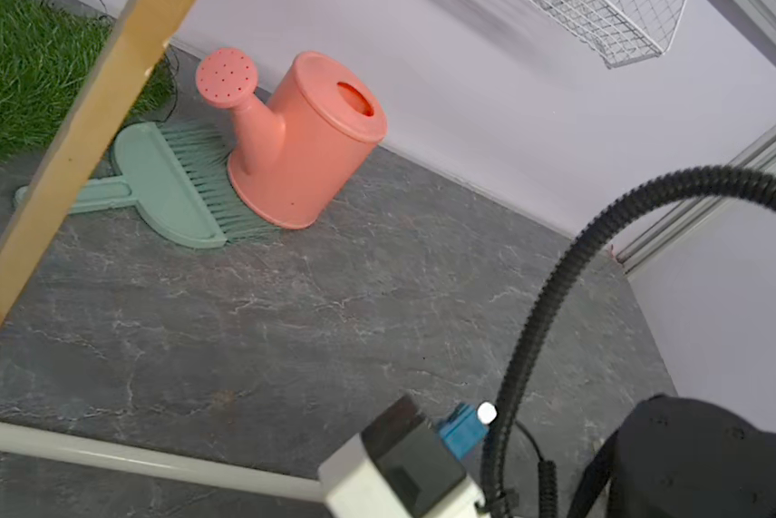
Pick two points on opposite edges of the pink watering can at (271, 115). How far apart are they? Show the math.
Actual size ≈ 14.9 cm
Edge pixels: (204, 60), (347, 178)
Size in pixels = √((347 - 204)² + (178 - 60)²) = 185 px
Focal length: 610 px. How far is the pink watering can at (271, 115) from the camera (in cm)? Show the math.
Depth = focal length × actual size / size in pixels = 610 × 14.9 / 185 = 49.1 cm
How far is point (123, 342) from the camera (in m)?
0.409
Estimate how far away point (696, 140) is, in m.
0.910
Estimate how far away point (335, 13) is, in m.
0.670
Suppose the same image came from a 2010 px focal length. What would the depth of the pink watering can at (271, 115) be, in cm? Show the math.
Depth = focal length × actual size / size in pixels = 2010 × 14.9 / 185 = 161.9 cm
